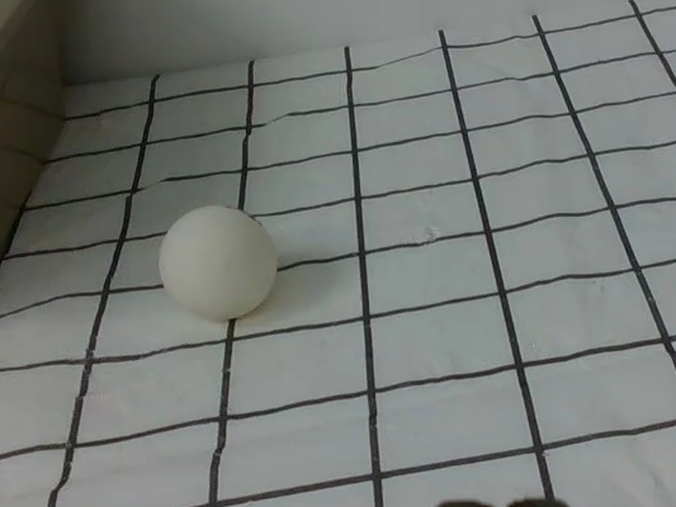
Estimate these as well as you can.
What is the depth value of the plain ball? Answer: 39.6 cm
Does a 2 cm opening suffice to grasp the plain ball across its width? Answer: no
